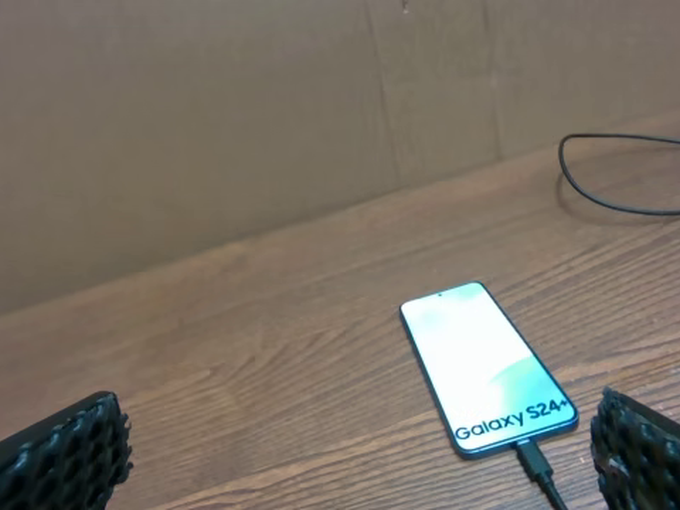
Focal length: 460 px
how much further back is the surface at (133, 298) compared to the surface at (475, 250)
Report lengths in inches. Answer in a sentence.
Along the optical axis, the surface at (133, 298) is offset behind the surface at (475, 250) by 4.1 in.
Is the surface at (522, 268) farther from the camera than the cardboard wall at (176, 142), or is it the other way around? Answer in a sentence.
Between the surface at (522, 268) and the cardboard wall at (176, 142), the greater distance from the camera belongs to the cardboard wall at (176, 142).
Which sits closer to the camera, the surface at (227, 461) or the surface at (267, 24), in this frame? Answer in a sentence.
Comparing the surface at (227, 461) and the surface at (267, 24), the smaller distance from the camera belongs to the surface at (227, 461).
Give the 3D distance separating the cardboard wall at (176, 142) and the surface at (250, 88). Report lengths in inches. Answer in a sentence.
The direct distance between the cardboard wall at (176, 142) and the surface at (250, 88) works out to 4.6 in.
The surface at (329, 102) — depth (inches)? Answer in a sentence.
The surface at (329, 102) sits 22.8 in from the camera.
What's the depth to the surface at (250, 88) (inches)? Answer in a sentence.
Measured from the camera, the surface at (250, 88) is 22.1 in away.
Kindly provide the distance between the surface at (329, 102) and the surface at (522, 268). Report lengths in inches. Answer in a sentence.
Taking depth into account, the surface at (329, 102) and the surface at (522, 268) are 12.4 in apart.
